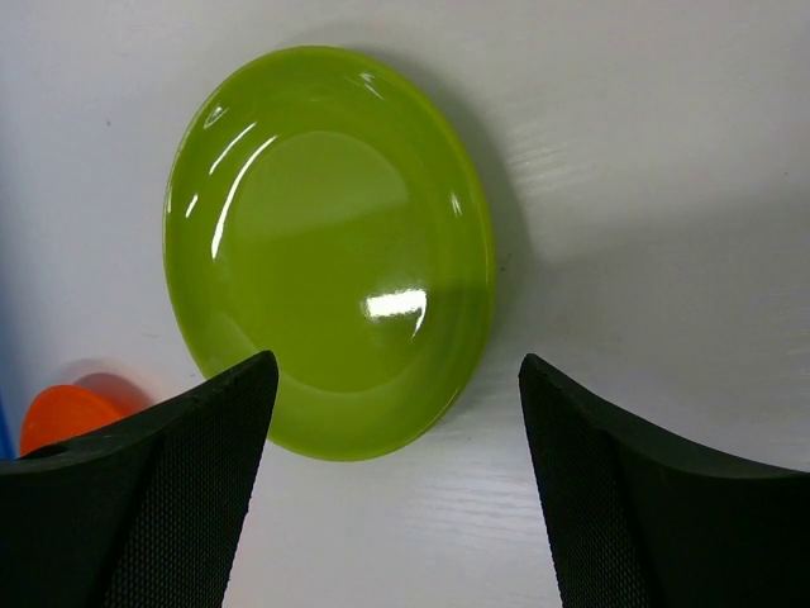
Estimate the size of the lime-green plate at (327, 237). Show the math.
Actual span ≈ 14.8 cm
Edges: (329, 47), (329, 459)
Span in the image = 459 - 47 = 412 px
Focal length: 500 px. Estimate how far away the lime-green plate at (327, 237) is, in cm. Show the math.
Distance = focal length * actual span / span in the image = 500 * 14.8 / 412 = 18.0 cm
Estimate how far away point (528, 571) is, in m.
0.179
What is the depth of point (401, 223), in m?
0.173
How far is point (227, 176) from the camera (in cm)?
20.3
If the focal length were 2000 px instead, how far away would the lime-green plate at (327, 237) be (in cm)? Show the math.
Distance = focal length * actual span / span in the image = 2000 * 14.8 / 412 = 71.8 cm
